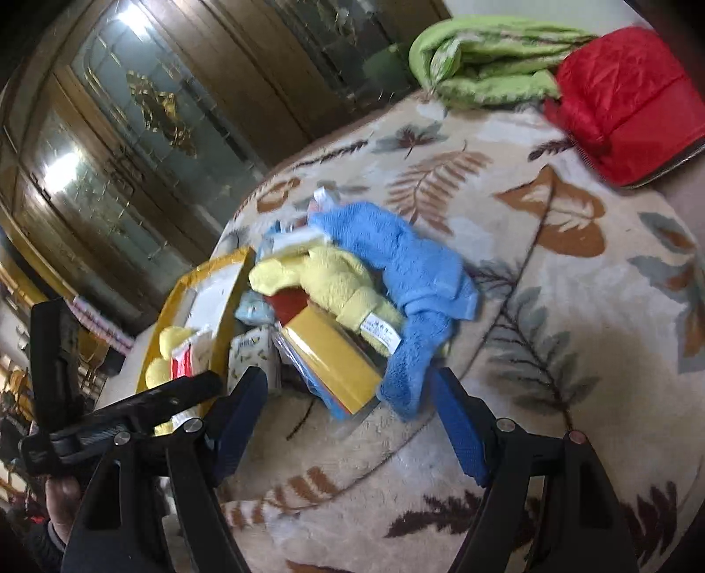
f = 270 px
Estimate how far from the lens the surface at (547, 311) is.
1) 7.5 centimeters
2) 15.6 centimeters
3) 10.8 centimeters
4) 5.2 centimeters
2)
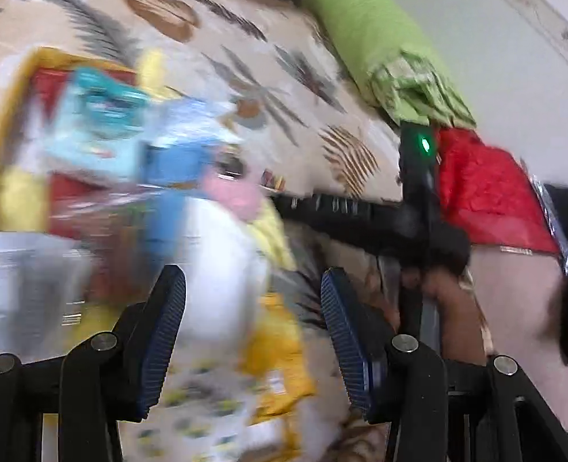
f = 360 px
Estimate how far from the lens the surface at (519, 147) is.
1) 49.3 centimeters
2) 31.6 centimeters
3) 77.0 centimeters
3)
